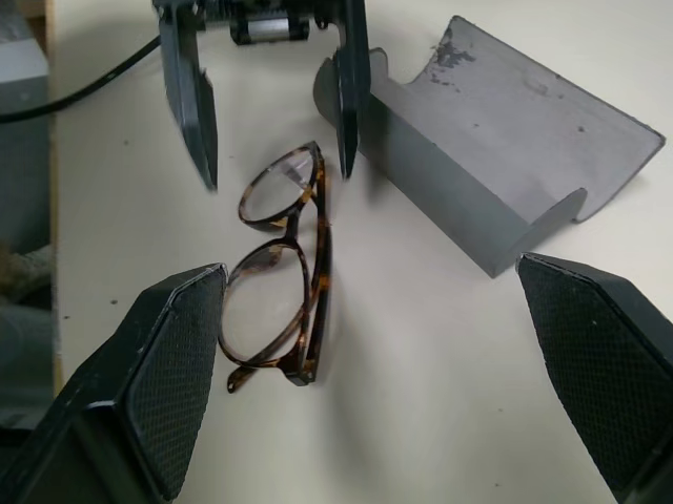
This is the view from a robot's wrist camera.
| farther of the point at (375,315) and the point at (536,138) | The point at (536,138) |
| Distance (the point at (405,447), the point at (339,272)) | 7.8 cm |
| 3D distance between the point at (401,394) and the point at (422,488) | 3.2 cm |
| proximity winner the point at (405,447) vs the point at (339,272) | The point at (405,447) |
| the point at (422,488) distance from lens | 13.6 cm |
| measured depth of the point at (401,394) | 15.6 cm |
